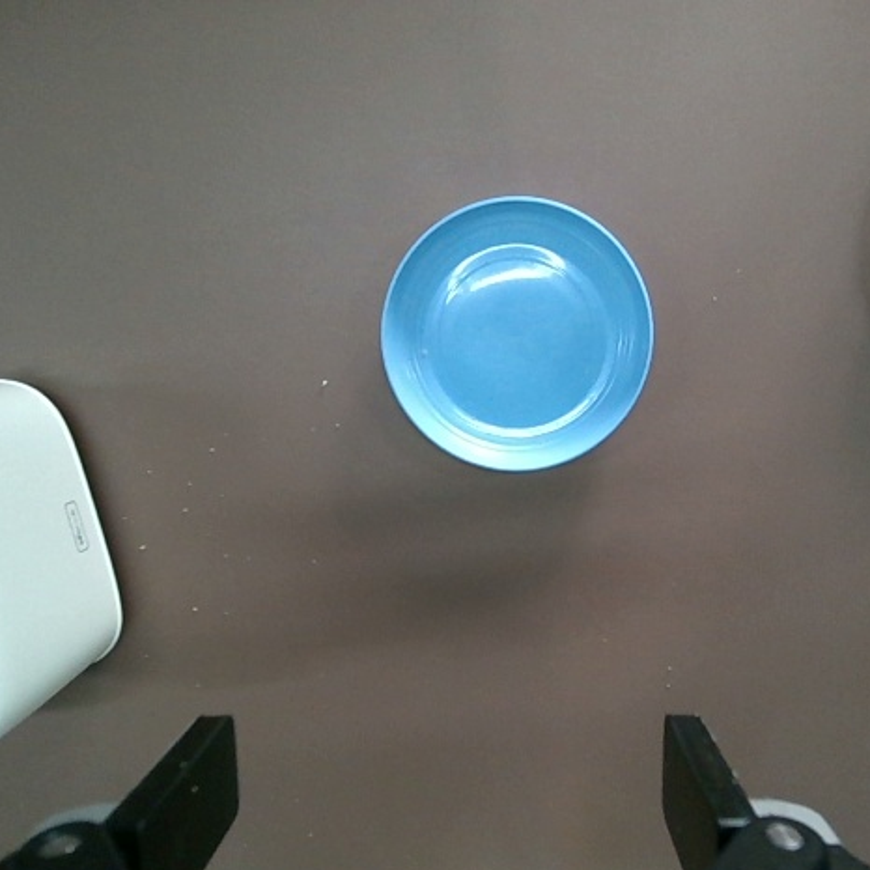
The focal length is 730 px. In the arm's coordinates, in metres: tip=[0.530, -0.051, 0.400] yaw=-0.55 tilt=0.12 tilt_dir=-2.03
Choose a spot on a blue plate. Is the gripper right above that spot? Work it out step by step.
Blue plate: pixel (516, 325)
Where the gripper would land: (479, 428)
Gap right in the image ≈ 0.030 m
Gap up in the image ≈ 0.076 m
Image right, in the arm's axes = (cos(yaw), sin(yaw)) = (cos(-0.55), sin(-0.55)) = (0.853, -0.523)
Image up, in the arm's axes = (-sin(yaw), cos(yaw)) = (0.523, 0.853)
Move = gap right · image right + gap up · image up = 0.030 · (0.853, -0.523) + 0.076 · (0.523, 0.853) = (0.065, 0.049) m
Goal = tip + move = (0.530, -0.051) + (0.065, 0.049) = (0.595, -0.002) m
Length of the move = √(0.065² + 0.049²) = 0.081 m
Lined up (within 0.02 m)? 0.081 ≥ 0.02, so no
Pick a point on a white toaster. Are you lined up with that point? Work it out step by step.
White toaster: pixel (0, 551)
Where the gripper would land: (479, 428)
Gap right in the image ≈ -0.297 m
Gap up in the image ≈ -0.049 m
Image right, in the arm's axes = (cos(yaw), sin(yaw)) = (cos(-0.55), sin(-0.55)) = (0.853, -0.523)
Image up, in the arm's axes = (-sin(yaw), cos(yaw)) = (0.523, 0.853)
Move = gap right · image right + gap up · image up = -0.297 · (0.853, -0.523) + (-0.049) · (0.523, 0.853) = (-0.279, 0.114) m
Goal = tip + move = (0.530, -0.051) + (-0.279, 0.114) = (0.251, 0.063) m
Length of the move = √((-0.279)² + 0.114²) = 0.301 m
Lined up (within 0.02 m)? 0.301 ≥ 0.02, so no
